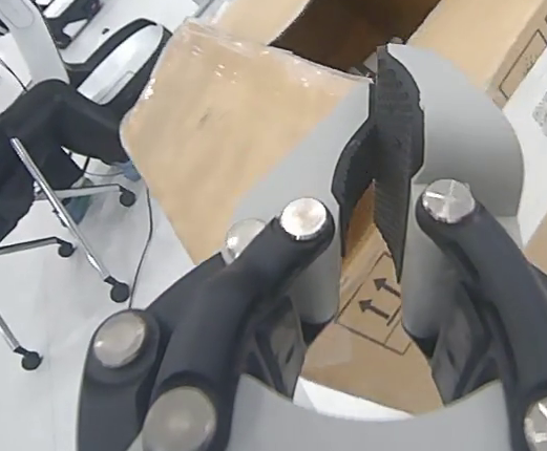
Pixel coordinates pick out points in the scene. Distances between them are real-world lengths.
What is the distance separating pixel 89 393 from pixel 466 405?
48 millimetres

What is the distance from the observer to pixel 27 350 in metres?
2.026

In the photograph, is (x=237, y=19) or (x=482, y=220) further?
(x=237, y=19)

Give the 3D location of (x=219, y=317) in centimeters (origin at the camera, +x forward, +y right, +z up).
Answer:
(7.8, -0.7, -1.2)

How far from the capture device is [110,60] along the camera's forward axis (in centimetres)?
223.3

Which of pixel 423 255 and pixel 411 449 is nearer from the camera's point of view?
pixel 411 449

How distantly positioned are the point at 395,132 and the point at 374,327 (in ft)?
0.396

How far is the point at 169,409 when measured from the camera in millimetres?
68

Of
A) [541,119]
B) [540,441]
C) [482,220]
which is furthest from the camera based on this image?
[541,119]

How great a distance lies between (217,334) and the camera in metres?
0.076

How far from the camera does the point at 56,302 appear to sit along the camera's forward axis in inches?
86.31

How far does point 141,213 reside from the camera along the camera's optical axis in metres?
2.099

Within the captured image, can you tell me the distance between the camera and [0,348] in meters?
2.321

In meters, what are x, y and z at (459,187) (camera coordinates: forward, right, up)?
(0.085, 0.031, 0.006)

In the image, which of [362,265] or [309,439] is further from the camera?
[362,265]

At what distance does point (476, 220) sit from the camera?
3.19 inches

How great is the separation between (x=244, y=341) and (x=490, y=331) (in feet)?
0.113

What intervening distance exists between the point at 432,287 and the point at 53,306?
2284 millimetres

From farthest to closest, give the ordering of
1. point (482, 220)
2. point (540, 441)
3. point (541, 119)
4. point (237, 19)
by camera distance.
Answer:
1. point (237, 19)
2. point (541, 119)
3. point (482, 220)
4. point (540, 441)

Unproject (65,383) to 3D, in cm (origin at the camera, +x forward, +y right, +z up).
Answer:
(190.2, -63.9, -47.5)

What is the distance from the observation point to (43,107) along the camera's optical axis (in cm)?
186.2

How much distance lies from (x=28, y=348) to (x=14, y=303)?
0.352 m

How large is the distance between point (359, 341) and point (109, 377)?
146mm
